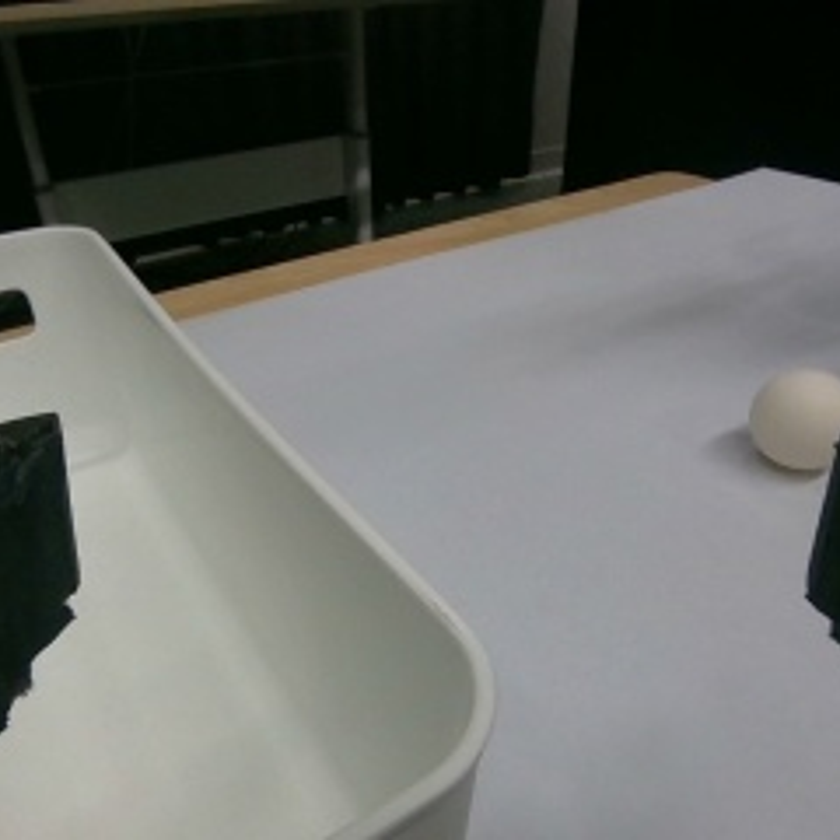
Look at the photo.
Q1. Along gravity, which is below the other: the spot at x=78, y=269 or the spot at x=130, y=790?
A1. The spot at x=130, y=790

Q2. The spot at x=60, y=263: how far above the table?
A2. 84 mm

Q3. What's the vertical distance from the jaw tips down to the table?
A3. 123 mm

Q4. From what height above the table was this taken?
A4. 191 mm

